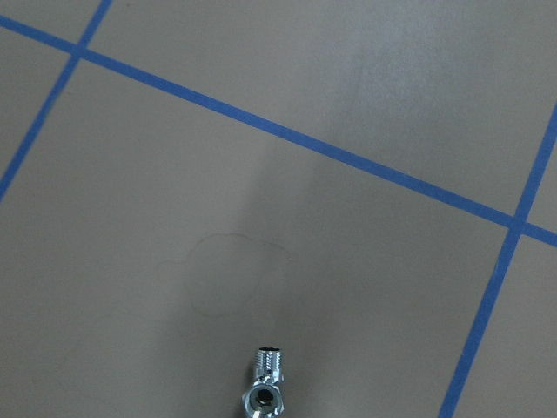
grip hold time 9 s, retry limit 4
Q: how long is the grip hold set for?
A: 9 s
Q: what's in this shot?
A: A plain grey surface marked with crossing blue lines, with a small shiny threaded fitting at the bottom edge.
Q: What is the distance between the camera and the spot at pixel column 88, row 79?
A: The spot at pixel column 88, row 79 is at a depth of 0.354 m.
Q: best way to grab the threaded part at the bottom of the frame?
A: by its body, avoiding the threads
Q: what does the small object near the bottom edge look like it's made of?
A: It looks like shiny, silvery metal.
